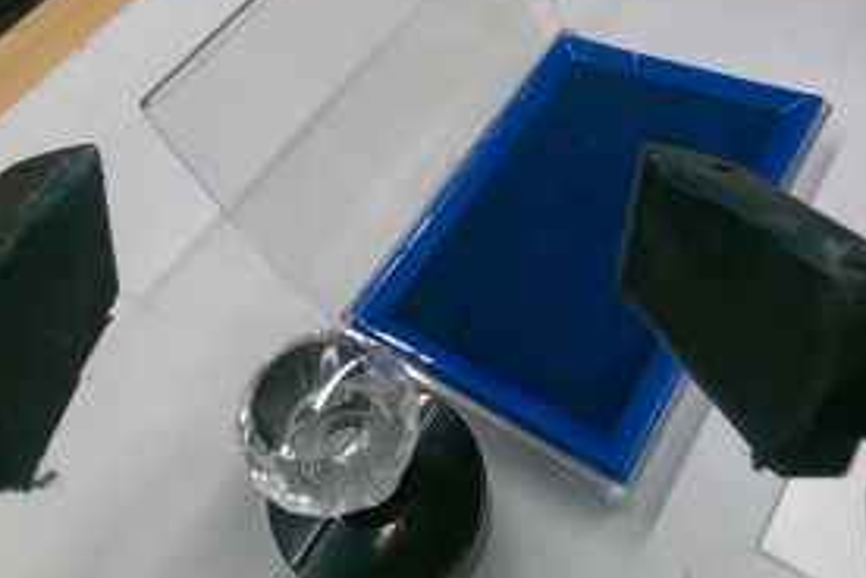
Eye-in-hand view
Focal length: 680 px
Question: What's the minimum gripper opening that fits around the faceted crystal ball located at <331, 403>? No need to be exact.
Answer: 0.03 m

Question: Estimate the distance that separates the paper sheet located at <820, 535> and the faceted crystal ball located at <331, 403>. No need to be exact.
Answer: 0.12 m

